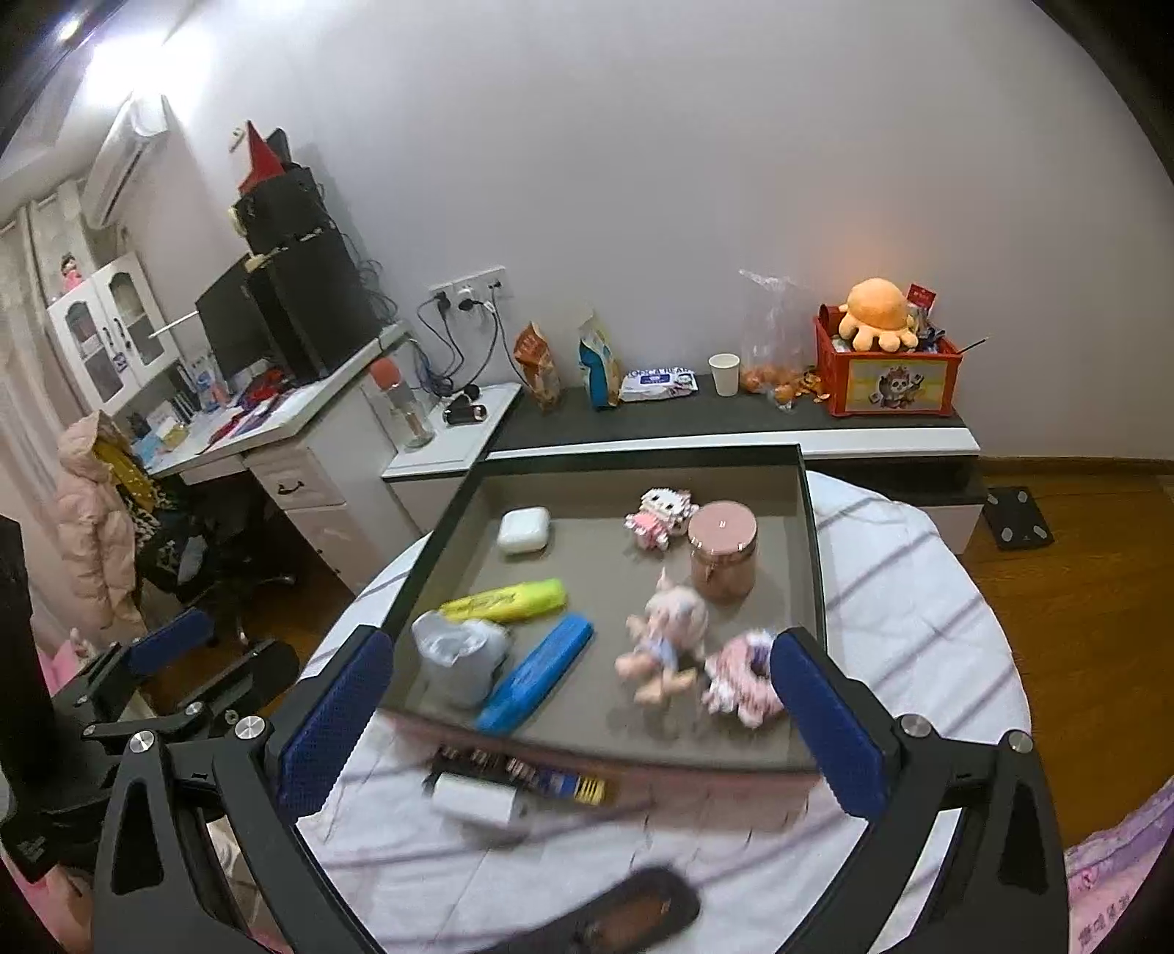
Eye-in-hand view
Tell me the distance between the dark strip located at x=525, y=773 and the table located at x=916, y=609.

Approximately 26.9 centimetres.

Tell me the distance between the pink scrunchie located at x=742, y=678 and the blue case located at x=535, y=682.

Approximately 12.8 centimetres.

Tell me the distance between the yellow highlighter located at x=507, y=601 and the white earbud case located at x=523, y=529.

Approximately 7.0 centimetres.

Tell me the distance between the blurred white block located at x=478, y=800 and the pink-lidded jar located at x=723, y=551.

Approximately 20.3 centimetres.

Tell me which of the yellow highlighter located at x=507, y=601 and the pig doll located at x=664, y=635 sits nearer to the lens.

The pig doll.

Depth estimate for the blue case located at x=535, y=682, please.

Approximately 27.3 centimetres.

